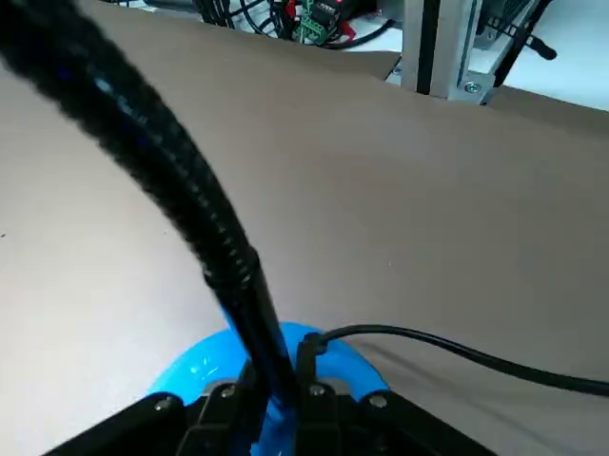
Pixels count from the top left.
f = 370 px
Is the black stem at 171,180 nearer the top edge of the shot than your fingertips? Yes.
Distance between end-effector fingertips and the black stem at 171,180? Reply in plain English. The gap is 11.8 cm.
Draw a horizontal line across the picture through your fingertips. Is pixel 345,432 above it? No.
